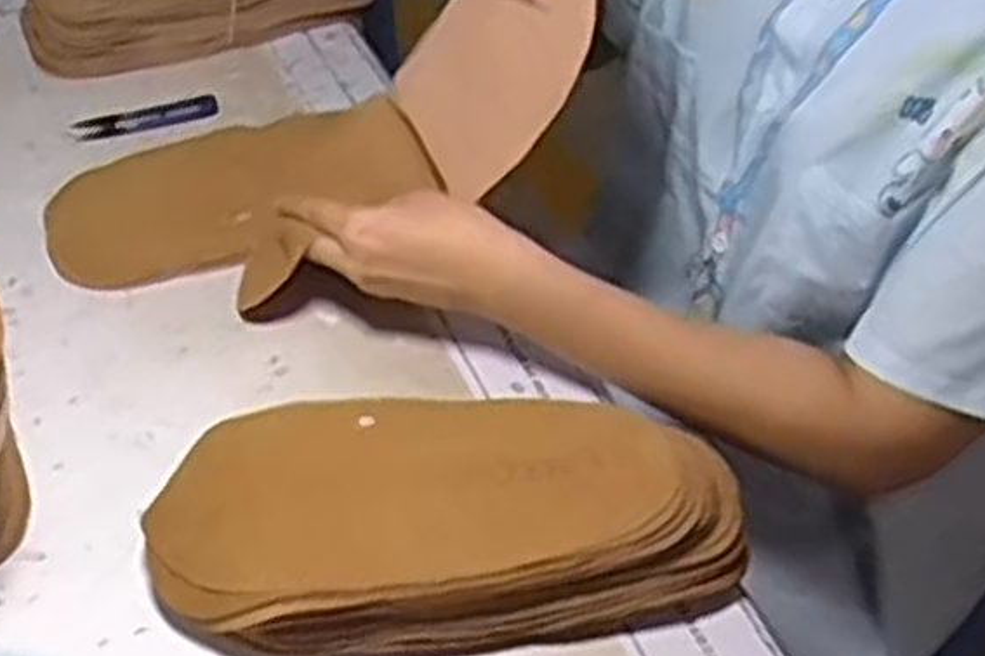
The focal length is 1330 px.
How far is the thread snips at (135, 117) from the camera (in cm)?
95.6
